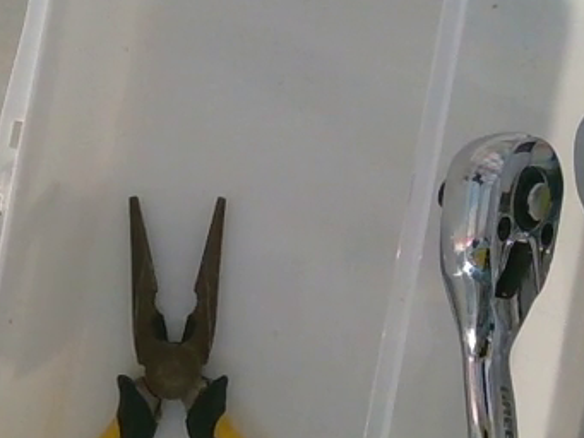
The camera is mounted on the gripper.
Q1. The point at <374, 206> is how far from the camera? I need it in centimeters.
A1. 23.4 centimeters

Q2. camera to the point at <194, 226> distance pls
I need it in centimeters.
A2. 23.0 centimeters

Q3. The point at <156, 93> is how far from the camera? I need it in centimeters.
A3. 23.4 centimeters

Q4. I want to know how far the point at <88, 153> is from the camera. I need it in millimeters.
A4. 232 millimeters

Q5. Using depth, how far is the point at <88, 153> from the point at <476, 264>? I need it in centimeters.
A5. 14.5 centimeters

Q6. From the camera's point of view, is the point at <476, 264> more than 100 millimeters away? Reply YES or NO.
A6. YES

